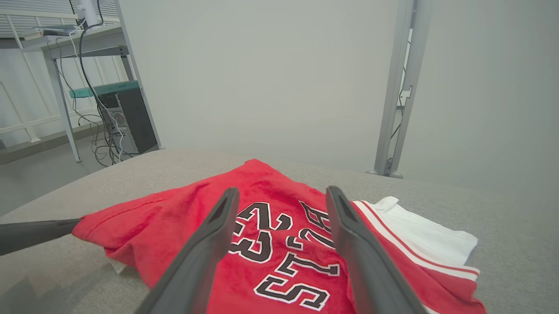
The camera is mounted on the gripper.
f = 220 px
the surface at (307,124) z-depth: 28 in
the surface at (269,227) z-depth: 10 in
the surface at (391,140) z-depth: 26 in
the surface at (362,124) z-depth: 26 in
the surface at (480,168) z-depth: 23 in
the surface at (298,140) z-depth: 30 in
